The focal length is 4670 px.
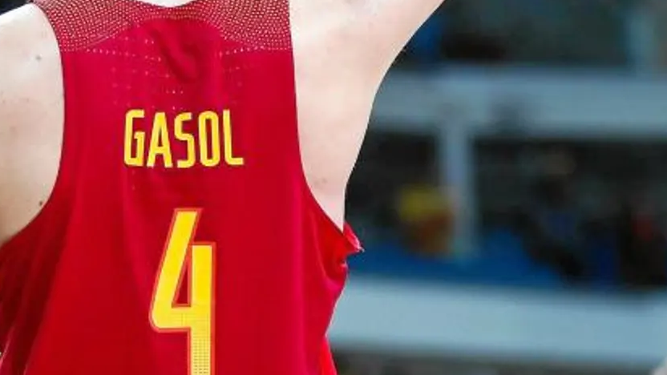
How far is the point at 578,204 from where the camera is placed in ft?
165

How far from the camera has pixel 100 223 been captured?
232 inches

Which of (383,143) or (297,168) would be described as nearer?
(297,168)

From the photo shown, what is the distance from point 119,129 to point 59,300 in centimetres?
23

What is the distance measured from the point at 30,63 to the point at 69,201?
194 mm

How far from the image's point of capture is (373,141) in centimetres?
4850

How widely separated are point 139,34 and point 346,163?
393mm

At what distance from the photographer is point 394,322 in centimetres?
4262

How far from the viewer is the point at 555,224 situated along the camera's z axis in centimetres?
4726

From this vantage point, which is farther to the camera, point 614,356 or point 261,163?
point 614,356

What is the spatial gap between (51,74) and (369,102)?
0.56 m

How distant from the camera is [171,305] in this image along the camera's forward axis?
590cm

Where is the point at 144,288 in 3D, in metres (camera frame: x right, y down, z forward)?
(-0.24, 0.13, 5.89)

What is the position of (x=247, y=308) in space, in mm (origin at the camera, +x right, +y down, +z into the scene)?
(-110, 154, 5964)

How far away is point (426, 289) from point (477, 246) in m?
3.30

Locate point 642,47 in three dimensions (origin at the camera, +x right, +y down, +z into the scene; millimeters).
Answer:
(3174, -1436, 47868)

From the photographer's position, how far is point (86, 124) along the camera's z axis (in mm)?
5936

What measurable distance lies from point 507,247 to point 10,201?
4053cm

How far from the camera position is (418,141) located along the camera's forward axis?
161 ft

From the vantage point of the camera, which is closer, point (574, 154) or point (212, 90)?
point (212, 90)

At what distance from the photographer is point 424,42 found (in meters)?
47.6
